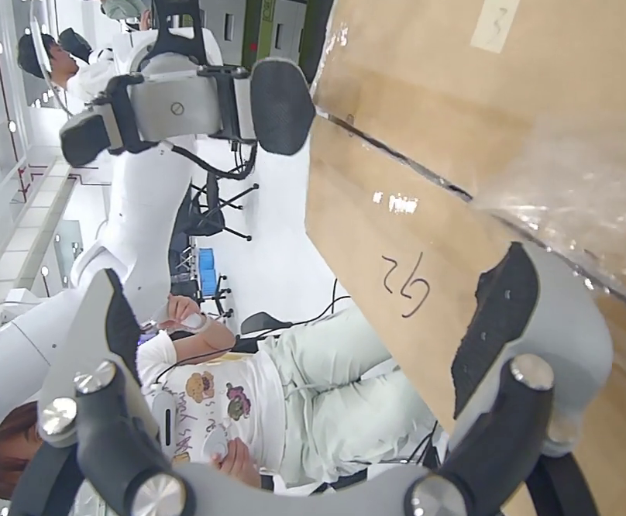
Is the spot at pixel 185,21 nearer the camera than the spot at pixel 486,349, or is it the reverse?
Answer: spot at pixel 486,349
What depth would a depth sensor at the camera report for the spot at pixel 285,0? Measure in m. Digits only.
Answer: 1.626
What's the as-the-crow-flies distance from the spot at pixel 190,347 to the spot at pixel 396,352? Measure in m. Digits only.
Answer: 0.857
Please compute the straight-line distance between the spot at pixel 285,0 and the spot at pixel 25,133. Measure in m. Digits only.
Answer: 6.221
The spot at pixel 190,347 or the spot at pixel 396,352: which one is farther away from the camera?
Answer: spot at pixel 190,347
